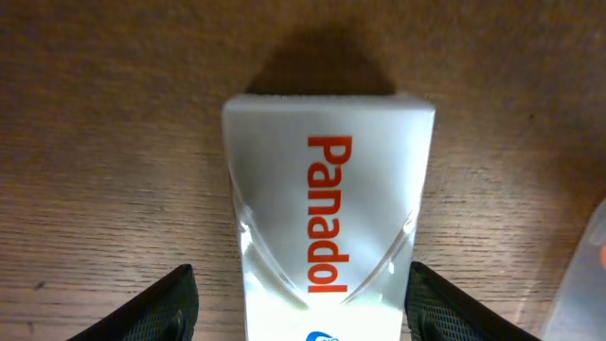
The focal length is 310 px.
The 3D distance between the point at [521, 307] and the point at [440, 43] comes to 11.2 cm.
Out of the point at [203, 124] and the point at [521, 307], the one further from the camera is the point at [521, 307].
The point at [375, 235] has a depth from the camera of 8.4 cm.
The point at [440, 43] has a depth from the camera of 9.1 cm.
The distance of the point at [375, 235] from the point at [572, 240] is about 8.7 cm.
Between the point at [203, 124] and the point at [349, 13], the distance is 5.6 cm.
